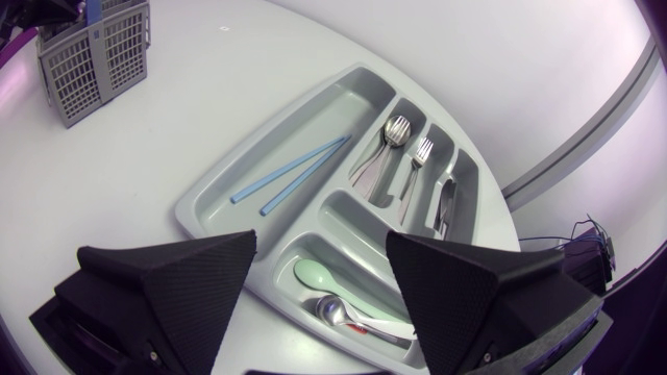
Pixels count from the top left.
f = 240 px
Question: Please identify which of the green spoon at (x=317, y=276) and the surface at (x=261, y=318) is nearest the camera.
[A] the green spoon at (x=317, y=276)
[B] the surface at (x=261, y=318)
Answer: B

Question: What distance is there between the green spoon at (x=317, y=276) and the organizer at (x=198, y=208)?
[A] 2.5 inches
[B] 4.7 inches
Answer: B

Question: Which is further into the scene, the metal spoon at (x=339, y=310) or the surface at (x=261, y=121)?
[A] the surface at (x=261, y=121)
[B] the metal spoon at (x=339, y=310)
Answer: A

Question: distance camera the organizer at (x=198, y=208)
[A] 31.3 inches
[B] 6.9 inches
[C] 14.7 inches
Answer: B

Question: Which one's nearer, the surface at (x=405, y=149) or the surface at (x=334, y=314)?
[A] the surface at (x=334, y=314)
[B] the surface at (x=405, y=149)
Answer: A

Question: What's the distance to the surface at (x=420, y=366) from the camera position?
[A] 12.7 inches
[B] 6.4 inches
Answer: B

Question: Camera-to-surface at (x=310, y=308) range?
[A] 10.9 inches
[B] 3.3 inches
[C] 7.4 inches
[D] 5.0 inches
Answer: C

